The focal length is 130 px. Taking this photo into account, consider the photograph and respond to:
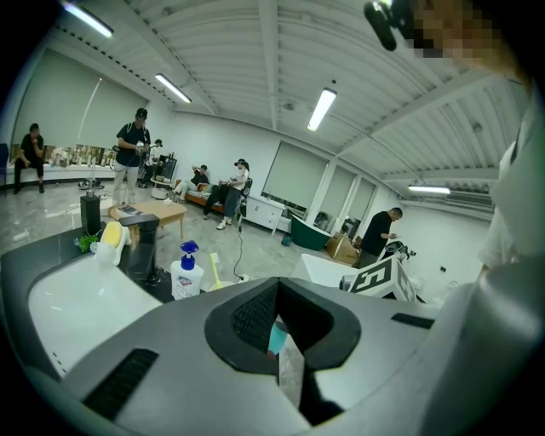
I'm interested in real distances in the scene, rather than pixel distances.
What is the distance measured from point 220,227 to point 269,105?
9.384 feet

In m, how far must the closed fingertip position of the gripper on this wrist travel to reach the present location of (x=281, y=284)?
0.016

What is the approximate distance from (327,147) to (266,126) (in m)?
1.769

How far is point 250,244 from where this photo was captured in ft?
7.626

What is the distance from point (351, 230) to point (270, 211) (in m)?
2.715

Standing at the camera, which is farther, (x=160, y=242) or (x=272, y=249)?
(x=272, y=249)

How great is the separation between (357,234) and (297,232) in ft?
7.155

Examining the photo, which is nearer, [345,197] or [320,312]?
[320,312]

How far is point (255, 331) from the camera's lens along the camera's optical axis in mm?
70

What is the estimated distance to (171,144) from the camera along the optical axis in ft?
10.567

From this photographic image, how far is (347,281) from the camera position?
153 mm

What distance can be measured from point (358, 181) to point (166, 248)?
4693 millimetres

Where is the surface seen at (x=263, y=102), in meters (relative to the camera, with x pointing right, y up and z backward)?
(-0.250, 2.511, -2.278)

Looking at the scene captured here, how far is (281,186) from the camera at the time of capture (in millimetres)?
3573

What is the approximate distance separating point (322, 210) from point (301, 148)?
1907 mm

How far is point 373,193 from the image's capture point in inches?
140.64

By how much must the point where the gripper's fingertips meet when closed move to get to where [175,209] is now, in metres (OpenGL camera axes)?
(-1.280, 0.150, -1.305)

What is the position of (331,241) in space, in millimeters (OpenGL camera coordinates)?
(1615, -709, -3455)

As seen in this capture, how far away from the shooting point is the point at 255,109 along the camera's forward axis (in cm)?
265.5

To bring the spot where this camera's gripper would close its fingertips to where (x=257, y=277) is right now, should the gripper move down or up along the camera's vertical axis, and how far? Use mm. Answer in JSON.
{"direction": "down", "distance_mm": 723}

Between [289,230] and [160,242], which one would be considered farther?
[289,230]

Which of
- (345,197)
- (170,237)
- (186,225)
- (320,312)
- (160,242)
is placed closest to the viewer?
(320,312)

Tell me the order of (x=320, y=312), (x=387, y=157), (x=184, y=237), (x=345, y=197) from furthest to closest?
(x=345, y=197) → (x=387, y=157) → (x=184, y=237) → (x=320, y=312)

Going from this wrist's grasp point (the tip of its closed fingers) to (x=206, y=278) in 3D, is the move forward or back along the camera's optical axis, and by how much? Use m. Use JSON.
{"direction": "forward", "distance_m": 1.075}

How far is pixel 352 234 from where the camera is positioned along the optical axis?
12.492 feet

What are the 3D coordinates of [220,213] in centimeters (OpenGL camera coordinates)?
(-136.7, 8.3, -311.9)

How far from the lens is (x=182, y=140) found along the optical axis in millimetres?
3227
